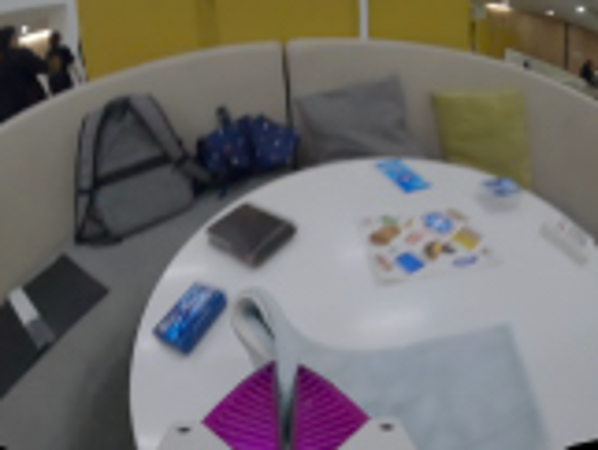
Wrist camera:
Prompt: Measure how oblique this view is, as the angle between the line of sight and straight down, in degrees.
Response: 54°

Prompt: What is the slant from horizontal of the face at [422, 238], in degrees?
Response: 1°

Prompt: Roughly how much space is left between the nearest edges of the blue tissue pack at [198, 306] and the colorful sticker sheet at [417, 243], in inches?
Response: 8 inches

